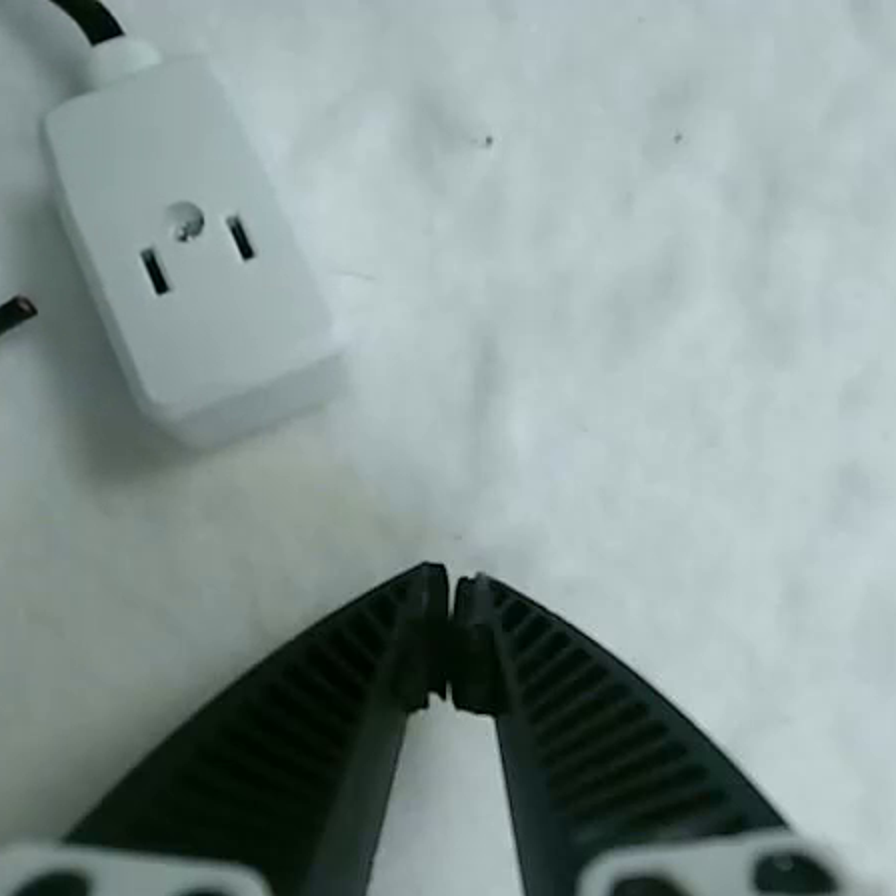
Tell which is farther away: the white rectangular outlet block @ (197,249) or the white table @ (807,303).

white table

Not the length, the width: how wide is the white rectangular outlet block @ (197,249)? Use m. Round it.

0.03

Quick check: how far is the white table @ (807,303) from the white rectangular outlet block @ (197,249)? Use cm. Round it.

9

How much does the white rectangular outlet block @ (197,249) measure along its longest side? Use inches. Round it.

2

